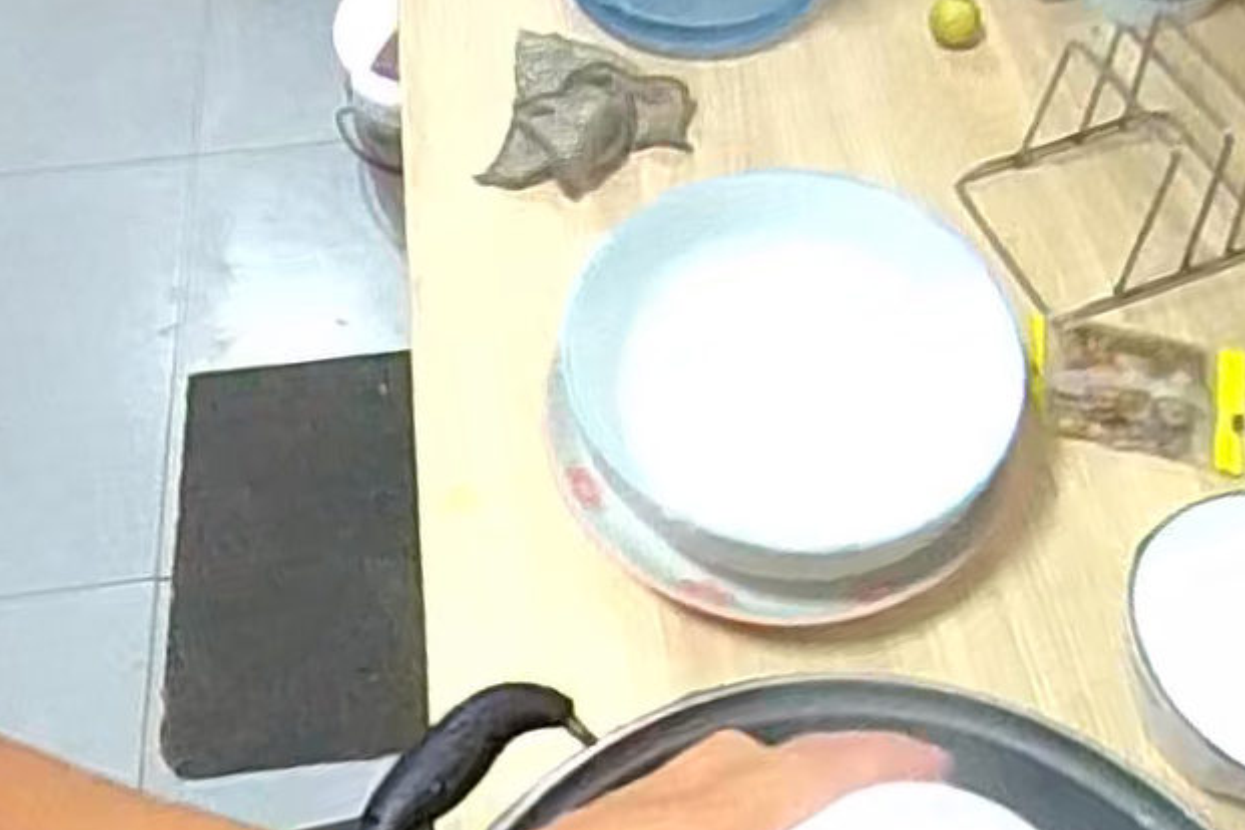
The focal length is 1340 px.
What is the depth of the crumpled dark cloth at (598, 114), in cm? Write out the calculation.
Edge pixels: (513, 93), (691, 146)
Actual span ≈ 9.8 cm
Span in pixels = √((691 − 513)² + (146 − 93)²) = 186 px
Depth = focal length × actual span ÷ span in pixels = 1340 × 9.8 ÷ 186 = 70.6 cm
